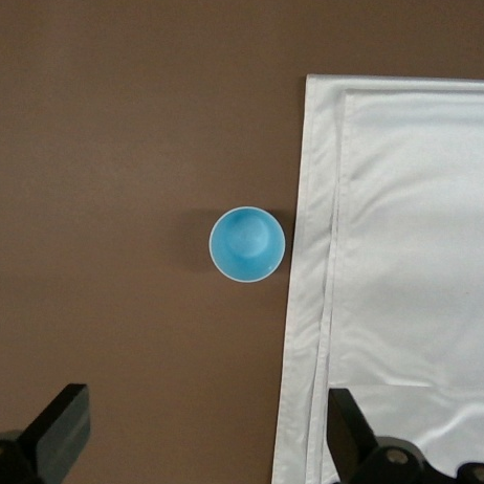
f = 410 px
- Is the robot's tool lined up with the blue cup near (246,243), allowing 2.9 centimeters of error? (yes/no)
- No
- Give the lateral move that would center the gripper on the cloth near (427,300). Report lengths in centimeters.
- Close to 24.6 centimeters to the right.
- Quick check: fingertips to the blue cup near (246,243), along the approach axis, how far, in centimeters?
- Roughly 32.9 centimeters ahead of the tips.
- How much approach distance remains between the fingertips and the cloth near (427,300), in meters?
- About 0.330 meters.
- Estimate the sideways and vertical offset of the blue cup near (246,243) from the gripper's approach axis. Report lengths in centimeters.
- It's 2.4 centimeters to the right and 4.5 centimeters up.
